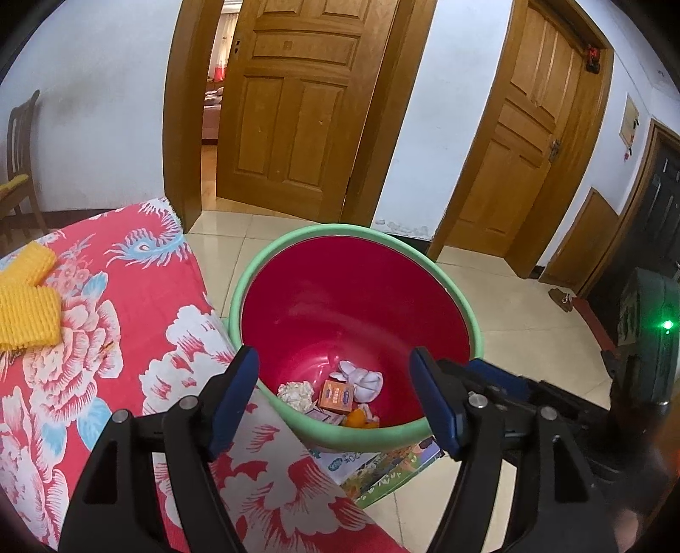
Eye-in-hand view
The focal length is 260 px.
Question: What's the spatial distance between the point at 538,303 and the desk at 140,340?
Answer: Roughly 195.0 centimeters

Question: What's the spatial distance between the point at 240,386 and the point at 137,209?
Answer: Roughly 30.4 centimeters

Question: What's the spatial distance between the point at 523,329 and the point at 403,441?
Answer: Roughly 139.3 centimeters

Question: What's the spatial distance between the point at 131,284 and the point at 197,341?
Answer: Roughly 9.1 centimeters

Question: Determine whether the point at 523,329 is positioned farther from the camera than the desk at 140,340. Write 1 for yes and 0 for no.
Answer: 1

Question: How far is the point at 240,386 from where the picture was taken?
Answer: Roughly 9.3 centimeters

